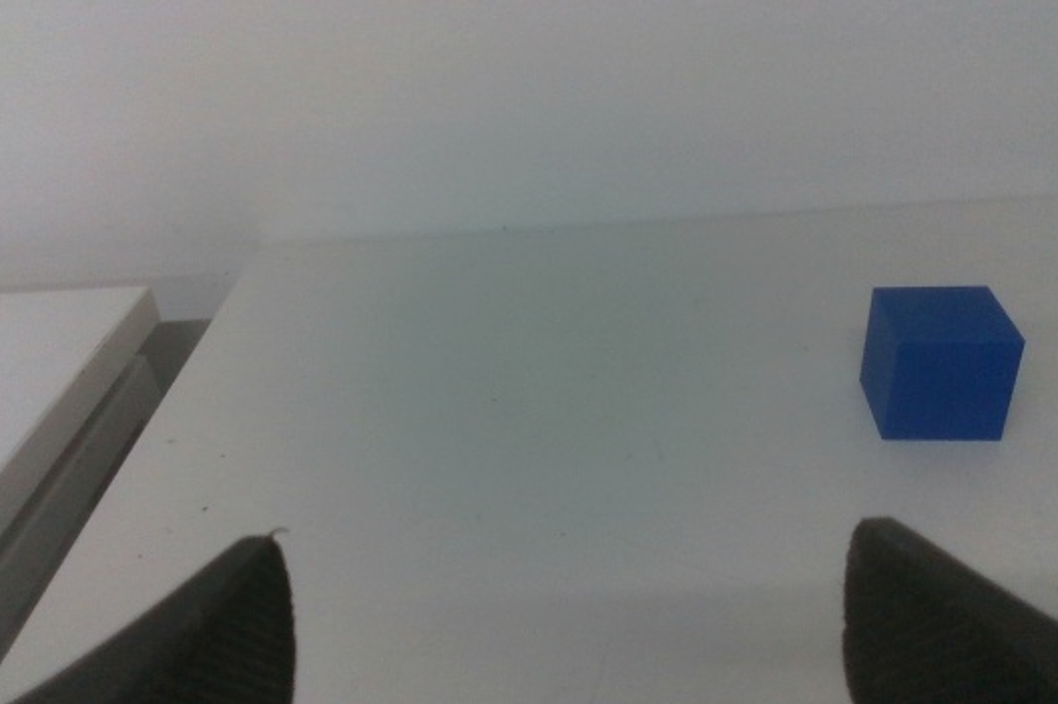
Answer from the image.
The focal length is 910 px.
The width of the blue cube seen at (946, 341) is 7 cm.
